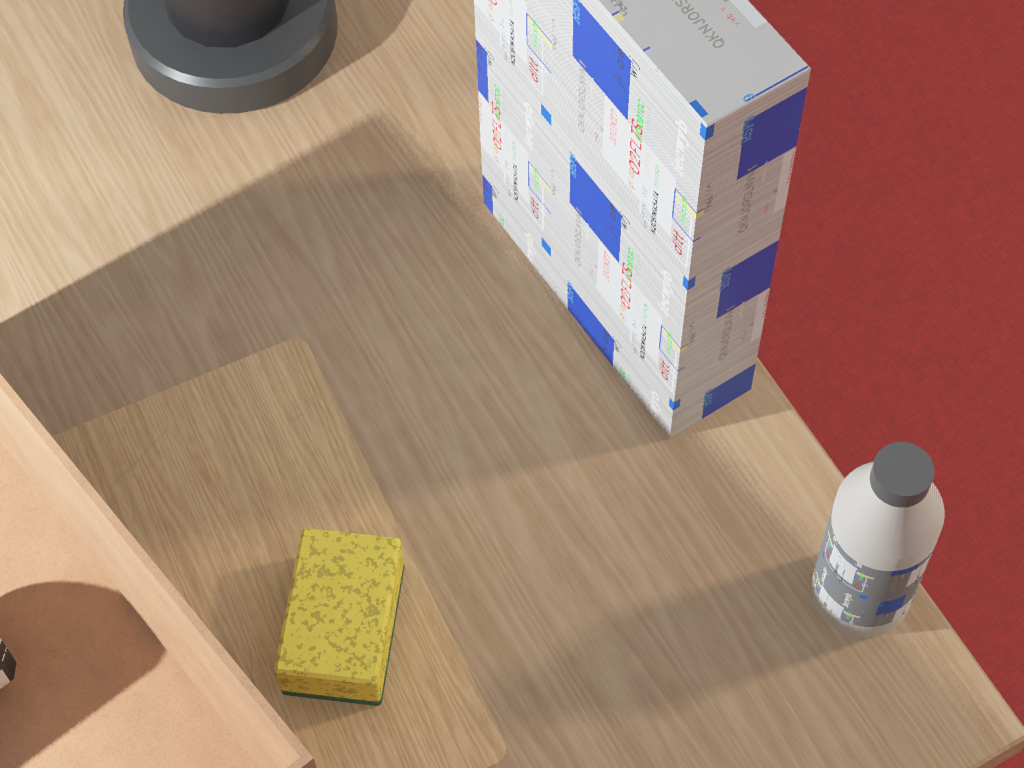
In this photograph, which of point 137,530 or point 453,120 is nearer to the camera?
point 137,530

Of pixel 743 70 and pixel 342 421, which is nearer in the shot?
pixel 743 70

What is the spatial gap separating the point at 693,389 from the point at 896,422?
35.93 inches

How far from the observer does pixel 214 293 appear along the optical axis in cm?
122.7

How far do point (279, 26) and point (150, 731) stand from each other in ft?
1.510

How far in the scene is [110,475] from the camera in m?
1.167

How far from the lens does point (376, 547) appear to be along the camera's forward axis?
1103 millimetres

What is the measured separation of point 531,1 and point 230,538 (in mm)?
354

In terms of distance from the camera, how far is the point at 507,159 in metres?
1.172

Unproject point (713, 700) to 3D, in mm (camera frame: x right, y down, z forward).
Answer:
(110, 172, 1097)

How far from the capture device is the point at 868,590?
105.8cm

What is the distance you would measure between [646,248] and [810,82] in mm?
1216

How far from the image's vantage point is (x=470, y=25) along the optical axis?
1324 millimetres

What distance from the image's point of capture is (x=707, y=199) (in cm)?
96.3

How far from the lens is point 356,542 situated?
3.624 ft

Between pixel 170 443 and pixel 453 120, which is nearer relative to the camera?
pixel 170 443

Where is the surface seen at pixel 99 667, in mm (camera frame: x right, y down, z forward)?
(-227, 156, 1108)
